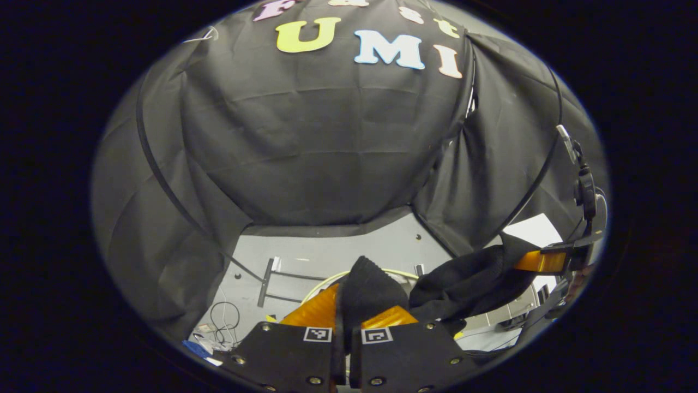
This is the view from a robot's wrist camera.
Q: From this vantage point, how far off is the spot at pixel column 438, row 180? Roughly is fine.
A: around 101 cm
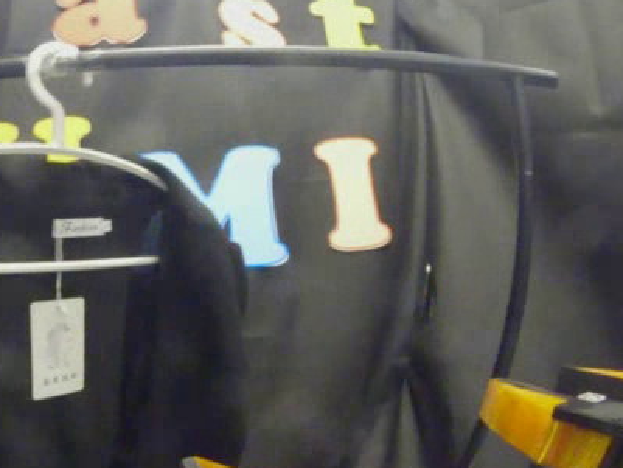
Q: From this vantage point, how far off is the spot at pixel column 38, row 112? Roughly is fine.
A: around 102 cm
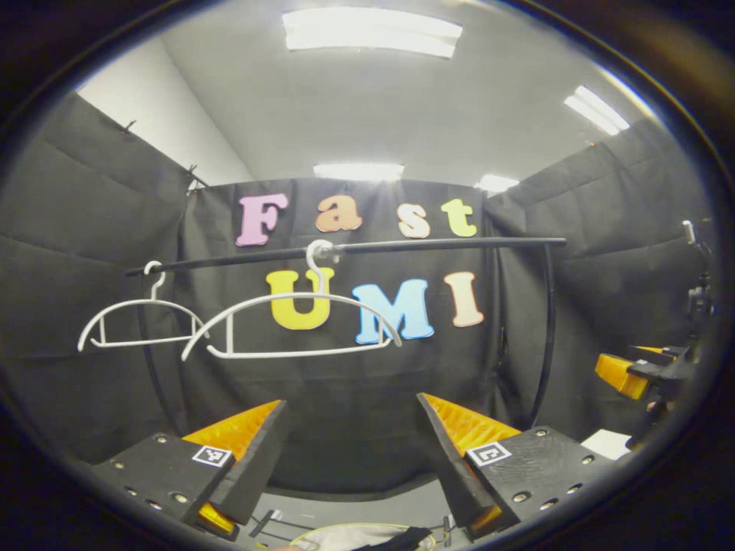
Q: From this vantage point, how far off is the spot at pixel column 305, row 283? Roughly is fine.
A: around 114 cm
